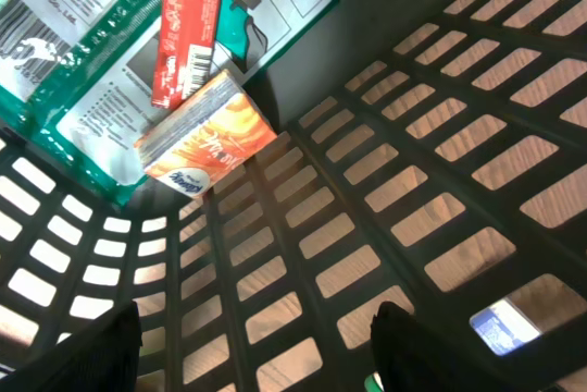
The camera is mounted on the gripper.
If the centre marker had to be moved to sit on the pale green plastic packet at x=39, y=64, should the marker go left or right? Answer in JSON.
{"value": "left"}
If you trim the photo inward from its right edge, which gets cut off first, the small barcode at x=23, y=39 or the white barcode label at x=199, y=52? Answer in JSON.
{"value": "the white barcode label"}
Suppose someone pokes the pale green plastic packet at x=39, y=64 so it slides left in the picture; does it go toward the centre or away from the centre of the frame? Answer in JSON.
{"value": "away from the centre"}
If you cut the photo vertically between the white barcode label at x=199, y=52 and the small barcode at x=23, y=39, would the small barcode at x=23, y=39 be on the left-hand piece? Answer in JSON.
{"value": "yes"}
